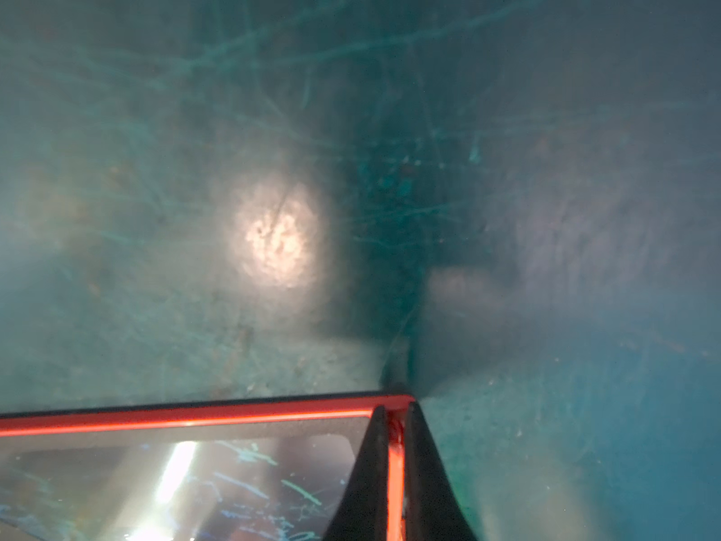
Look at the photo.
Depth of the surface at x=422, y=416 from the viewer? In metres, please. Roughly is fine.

approximately 0.09 m

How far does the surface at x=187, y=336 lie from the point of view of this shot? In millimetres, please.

approximately 91 mm

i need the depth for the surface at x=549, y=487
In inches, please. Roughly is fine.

approximately 5 in

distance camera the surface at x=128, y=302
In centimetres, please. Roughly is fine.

approximately 9 cm

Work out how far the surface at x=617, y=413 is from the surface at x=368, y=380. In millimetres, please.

approximately 89 mm

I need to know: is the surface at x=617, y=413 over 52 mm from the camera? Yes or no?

yes

